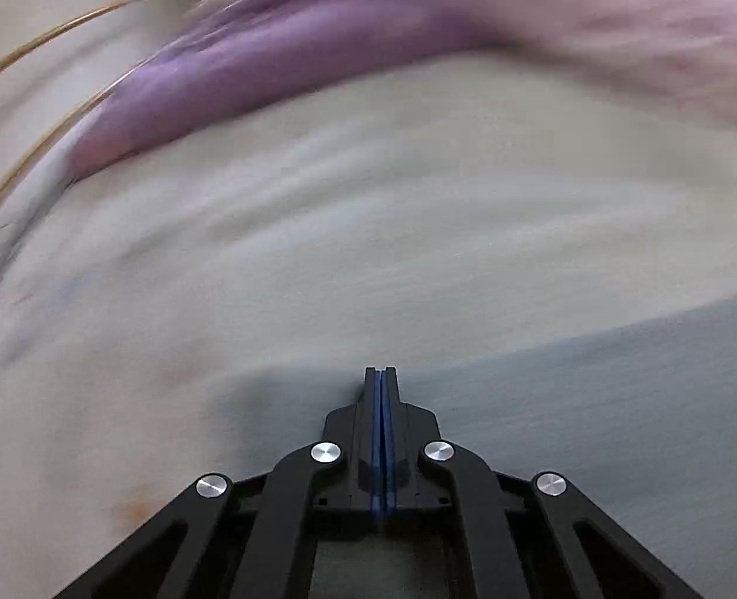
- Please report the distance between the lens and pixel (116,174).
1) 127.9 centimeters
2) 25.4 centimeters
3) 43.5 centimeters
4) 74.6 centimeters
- 3)
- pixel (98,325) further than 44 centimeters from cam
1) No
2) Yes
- 1)
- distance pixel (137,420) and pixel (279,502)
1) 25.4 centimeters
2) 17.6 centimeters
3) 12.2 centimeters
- 3)
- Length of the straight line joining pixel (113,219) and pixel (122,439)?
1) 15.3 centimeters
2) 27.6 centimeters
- 2)
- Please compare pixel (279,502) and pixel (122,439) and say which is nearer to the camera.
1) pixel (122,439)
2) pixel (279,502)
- 2)
